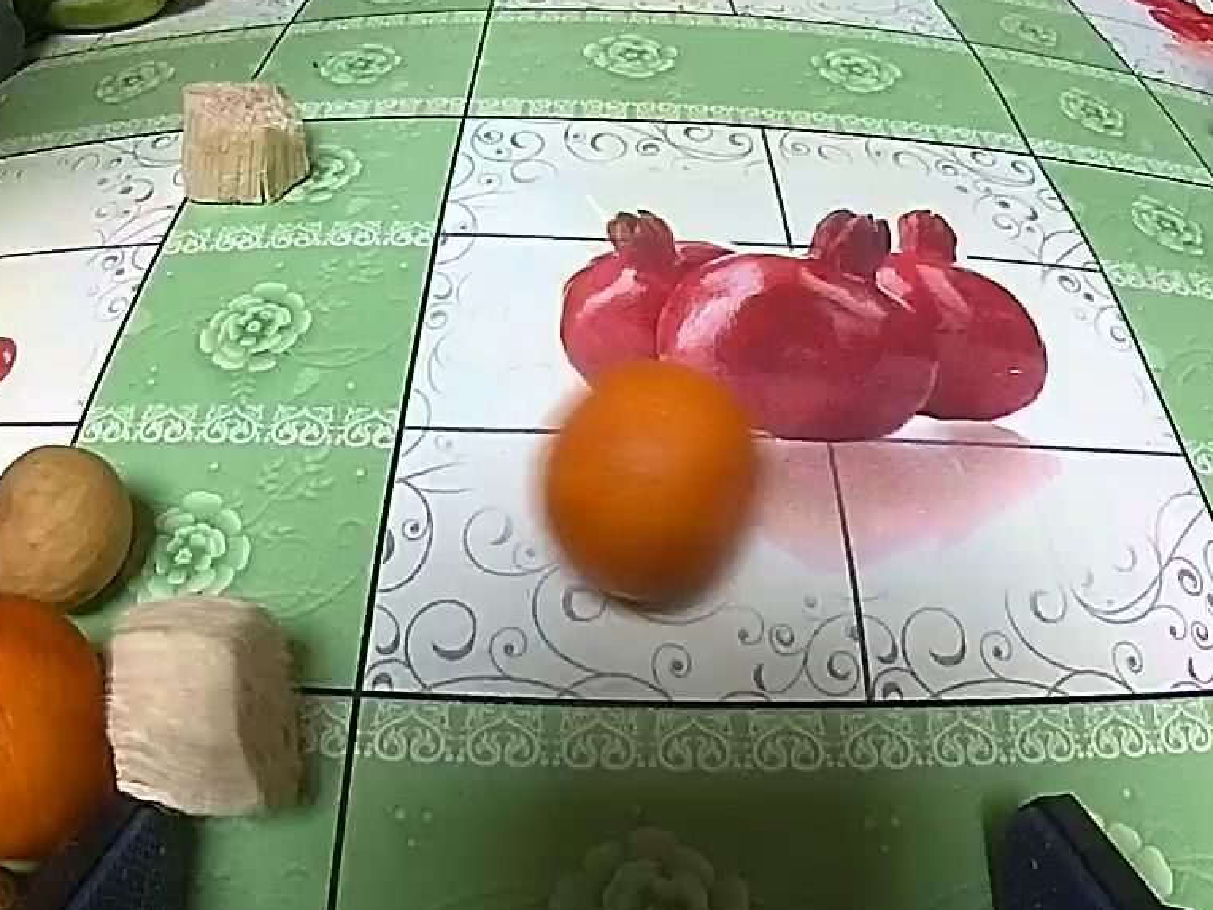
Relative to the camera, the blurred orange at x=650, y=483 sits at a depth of 11.3 centimeters.
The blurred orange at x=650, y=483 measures 2.7 centimeters across.
